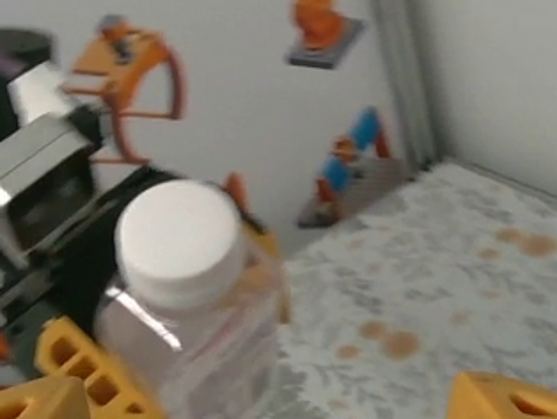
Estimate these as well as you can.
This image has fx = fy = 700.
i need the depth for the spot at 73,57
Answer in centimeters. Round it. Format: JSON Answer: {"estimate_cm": 77}
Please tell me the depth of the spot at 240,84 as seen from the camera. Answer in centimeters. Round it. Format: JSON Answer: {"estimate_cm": 88}
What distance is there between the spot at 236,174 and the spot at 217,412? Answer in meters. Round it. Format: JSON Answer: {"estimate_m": 0.66}
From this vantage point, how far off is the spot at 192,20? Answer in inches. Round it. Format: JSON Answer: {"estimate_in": 32}
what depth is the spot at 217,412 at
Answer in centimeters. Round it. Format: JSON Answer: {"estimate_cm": 28}
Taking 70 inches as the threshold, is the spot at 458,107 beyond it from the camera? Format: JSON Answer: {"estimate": false}
